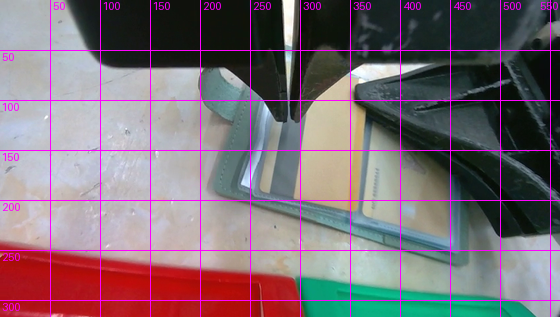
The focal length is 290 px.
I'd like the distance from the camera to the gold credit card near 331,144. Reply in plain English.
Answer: In camera coordinates, the gold credit card near 331,144 has a depth of 16.6 centimeters.
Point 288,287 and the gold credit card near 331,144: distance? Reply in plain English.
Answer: Measured in 3D, the distance from point 288,287 to the gold credit card near 331,144 is 8.5 centimeters.
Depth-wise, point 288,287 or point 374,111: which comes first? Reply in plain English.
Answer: In the depth comparison of point 288,287 and point 374,111, the closer one is point 288,287.
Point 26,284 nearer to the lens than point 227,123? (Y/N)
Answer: Y.
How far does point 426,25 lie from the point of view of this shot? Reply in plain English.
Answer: The scene depth at point 426,25 is 3.1 centimeters.
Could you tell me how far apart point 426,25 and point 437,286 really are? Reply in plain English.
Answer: distance from point 426,25 to point 437,286 is roughly 18.2 centimeters
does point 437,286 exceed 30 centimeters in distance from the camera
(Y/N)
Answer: N.
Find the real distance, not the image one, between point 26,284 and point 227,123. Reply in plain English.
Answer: The straight-line distance between point 26,284 and point 227,123 is 10.6 centimeters.
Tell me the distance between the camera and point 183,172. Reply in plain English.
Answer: Point 183,172 lies at roughly 14.7 centimeters from the camera.
